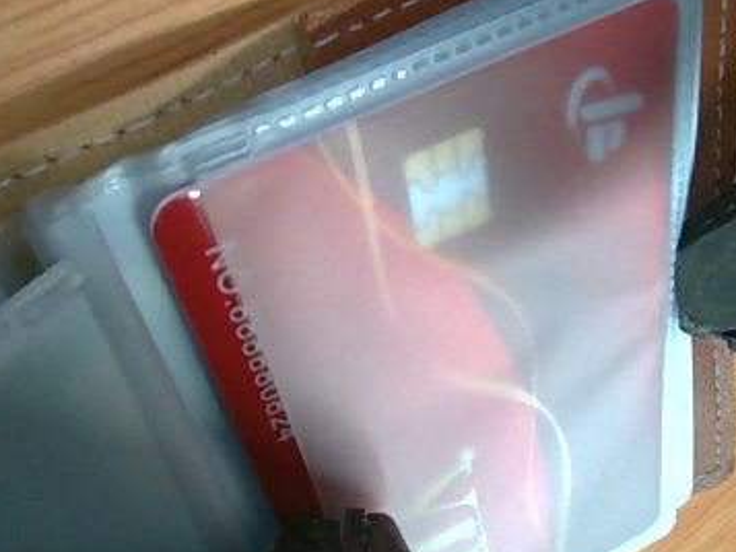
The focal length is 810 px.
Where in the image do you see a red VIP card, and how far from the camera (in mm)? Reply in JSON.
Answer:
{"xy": [475, 320], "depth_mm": 87}

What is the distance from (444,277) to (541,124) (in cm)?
1.8

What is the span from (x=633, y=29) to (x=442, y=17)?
0.82 inches

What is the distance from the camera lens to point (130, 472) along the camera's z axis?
74 millimetres

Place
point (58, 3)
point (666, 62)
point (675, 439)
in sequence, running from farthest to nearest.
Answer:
1. point (675, 439)
2. point (666, 62)
3. point (58, 3)

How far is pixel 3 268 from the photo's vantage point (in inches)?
2.54

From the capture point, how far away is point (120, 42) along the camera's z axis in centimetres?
6.3

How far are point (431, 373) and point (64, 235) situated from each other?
0.04 m

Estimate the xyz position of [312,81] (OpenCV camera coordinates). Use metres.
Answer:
(-0.005, -0.017, 0.070)

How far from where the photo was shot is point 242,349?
0.243 feet

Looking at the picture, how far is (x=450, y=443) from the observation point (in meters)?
0.10

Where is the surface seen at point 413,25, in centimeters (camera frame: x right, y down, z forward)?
(0.4, -2.4, 7.6)

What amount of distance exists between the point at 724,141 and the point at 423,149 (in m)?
0.06

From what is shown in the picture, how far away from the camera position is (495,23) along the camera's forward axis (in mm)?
74

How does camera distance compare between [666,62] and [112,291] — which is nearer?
[112,291]

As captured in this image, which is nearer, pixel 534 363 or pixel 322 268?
pixel 322 268

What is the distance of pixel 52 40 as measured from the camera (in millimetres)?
60

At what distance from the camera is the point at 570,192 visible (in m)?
0.09
